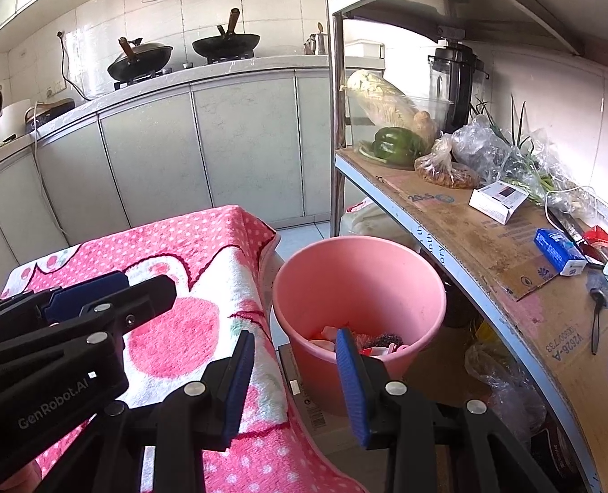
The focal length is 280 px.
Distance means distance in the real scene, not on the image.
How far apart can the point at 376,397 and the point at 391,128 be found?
1.794 ft

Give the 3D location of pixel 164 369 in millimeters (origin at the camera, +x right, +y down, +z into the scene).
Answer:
(-130, 113, 216)

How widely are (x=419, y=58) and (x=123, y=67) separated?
1186 millimetres

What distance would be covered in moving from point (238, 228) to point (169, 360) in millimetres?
229

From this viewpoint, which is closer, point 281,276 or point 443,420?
point 443,420

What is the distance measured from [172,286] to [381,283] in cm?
37.6

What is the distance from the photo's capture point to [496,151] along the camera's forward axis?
0.41 metres

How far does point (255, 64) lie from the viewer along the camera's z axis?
856mm

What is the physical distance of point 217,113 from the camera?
93.1 centimetres

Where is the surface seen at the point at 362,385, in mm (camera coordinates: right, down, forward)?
(19, 44, 79)

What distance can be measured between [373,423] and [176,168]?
1139mm

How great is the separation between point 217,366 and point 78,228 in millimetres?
1358

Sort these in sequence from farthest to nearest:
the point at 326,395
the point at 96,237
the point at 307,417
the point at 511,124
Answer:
1. the point at 96,237
2. the point at 511,124
3. the point at 307,417
4. the point at 326,395

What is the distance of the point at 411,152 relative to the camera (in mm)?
495

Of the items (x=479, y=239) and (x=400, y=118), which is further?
(x=400, y=118)

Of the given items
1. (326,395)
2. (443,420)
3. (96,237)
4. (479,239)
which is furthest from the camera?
(96,237)

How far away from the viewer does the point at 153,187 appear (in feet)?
3.32

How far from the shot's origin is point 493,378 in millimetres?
350

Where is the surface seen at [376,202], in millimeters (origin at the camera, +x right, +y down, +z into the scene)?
(136, -85, 510)

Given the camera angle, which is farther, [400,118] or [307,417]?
[400,118]

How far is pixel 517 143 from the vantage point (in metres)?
0.44

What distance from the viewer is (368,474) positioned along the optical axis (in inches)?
14.44

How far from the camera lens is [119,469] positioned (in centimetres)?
4.0
